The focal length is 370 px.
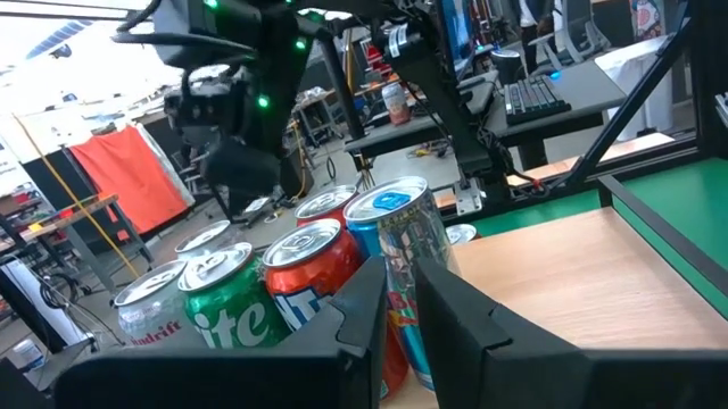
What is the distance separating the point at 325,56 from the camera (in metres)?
1.169

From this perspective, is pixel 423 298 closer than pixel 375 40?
Yes

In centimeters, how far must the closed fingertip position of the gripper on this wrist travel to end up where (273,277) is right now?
13.3

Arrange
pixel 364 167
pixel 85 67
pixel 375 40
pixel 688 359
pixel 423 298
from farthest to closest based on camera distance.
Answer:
pixel 85 67, pixel 364 167, pixel 375 40, pixel 423 298, pixel 688 359

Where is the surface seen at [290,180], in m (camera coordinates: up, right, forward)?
(0.349, -0.956, 4.601)

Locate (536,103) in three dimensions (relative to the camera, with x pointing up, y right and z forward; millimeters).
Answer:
(291, 472, 1022)

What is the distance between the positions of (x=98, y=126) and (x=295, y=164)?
7.972 ft

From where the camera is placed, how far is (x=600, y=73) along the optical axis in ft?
3.843

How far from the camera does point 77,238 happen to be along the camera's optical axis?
3430mm

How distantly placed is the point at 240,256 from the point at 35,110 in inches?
210.71

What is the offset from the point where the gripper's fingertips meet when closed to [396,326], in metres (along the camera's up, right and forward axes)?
(-0.055, 0.008, 0.119)

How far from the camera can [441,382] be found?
81 mm

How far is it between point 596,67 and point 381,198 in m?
1.375

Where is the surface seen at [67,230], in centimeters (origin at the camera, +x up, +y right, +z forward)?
(-20.6, -279.6, 339.8)

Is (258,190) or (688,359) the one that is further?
(258,190)

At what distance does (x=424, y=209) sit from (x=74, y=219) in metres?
4.230

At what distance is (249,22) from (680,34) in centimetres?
65.5

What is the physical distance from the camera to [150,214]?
15.672 feet

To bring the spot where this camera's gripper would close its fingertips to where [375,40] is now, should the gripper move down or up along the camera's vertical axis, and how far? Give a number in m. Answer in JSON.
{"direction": "up", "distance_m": 0.265}

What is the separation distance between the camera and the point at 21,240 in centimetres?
257.0

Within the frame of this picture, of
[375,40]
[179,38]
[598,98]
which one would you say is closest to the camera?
[179,38]

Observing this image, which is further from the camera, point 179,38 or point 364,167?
point 364,167

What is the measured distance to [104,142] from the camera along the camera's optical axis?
4.495 meters

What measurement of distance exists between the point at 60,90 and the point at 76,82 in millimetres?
187

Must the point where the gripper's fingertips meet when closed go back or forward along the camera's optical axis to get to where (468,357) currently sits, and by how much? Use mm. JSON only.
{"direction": "back", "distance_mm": 43}

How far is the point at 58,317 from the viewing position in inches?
110.27

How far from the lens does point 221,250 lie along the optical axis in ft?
0.886
